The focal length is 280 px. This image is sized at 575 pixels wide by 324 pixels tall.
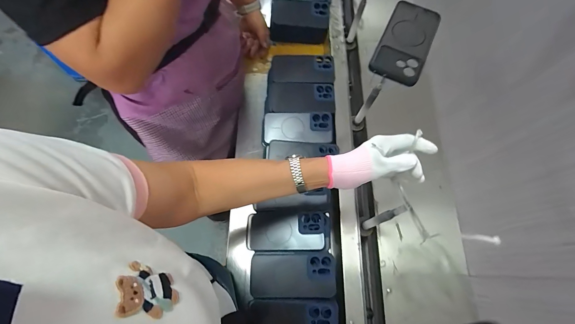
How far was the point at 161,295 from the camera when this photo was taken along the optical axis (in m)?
0.23

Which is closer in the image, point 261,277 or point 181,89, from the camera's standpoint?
point 261,277

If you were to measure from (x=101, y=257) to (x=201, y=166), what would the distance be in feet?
0.64

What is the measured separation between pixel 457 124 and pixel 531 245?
0.28 metres

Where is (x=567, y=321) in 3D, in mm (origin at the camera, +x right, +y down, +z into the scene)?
(399, 227, 399)

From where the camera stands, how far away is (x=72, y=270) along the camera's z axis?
0.18m

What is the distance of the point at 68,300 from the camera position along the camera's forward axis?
17.2 cm

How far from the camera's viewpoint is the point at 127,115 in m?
0.59

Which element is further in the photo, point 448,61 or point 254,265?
point 448,61

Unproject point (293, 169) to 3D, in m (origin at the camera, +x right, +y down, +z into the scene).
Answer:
(0.009, 0.010, 0.404)

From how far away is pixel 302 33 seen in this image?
0.84 metres

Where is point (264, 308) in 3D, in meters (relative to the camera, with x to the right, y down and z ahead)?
(-0.041, 0.267, 0.511)

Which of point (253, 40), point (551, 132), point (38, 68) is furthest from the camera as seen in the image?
point (38, 68)

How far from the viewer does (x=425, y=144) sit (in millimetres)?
408

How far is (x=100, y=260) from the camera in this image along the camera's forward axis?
20.1cm

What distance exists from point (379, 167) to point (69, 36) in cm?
42.4

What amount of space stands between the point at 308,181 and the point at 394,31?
280 mm

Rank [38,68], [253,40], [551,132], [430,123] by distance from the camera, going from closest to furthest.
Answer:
[551,132], [430,123], [253,40], [38,68]

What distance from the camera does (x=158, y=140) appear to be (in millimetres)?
675

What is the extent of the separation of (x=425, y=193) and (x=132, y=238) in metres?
0.64

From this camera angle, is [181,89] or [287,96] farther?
[287,96]

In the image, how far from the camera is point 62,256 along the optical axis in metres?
0.18

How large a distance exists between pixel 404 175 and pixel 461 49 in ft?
1.15
